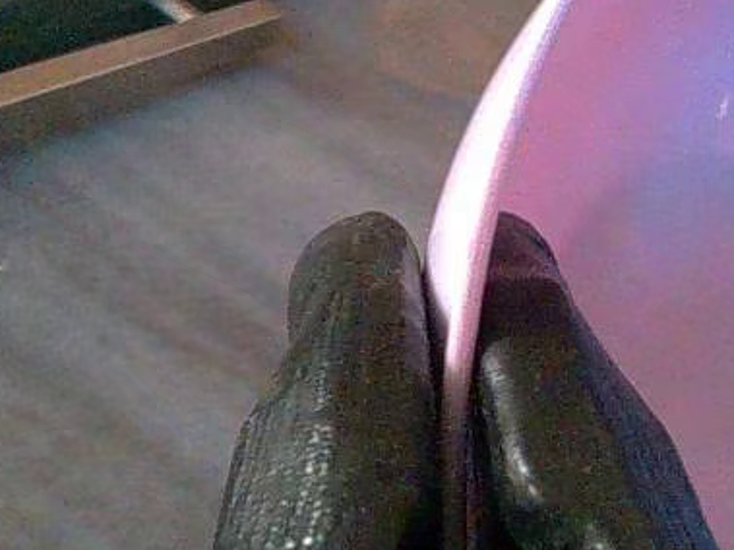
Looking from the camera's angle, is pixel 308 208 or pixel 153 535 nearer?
pixel 153 535

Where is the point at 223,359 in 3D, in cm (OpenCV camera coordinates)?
(-3.0, 1.7, 16.4)

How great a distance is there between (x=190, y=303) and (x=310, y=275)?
101 millimetres

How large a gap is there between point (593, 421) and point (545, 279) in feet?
0.051

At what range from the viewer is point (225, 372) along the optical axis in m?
0.162

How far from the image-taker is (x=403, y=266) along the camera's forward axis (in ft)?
0.246

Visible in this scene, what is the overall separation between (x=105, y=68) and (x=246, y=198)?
5.1 centimetres

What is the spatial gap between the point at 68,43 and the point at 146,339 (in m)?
0.110

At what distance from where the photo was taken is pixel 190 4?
250mm

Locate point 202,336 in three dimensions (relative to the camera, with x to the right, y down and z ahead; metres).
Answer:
(-0.035, 0.013, 0.167)

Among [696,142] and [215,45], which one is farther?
[215,45]

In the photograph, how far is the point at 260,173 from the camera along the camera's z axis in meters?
0.207

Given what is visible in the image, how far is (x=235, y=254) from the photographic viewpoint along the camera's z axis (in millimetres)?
185

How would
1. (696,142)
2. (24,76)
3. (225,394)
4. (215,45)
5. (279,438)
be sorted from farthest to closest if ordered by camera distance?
(215,45) > (24,76) > (225,394) > (696,142) > (279,438)

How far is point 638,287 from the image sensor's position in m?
0.133

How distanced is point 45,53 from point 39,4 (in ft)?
0.048

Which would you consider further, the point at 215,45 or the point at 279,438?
the point at 215,45

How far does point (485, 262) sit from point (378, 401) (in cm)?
1.6

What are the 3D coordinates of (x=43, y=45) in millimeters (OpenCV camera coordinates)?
(-92, -65, 218)

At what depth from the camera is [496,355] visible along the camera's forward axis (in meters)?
0.067

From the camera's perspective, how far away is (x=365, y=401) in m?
0.062

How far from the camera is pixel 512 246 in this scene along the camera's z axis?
0.253 ft

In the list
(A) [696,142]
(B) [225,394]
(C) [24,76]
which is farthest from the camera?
(C) [24,76]
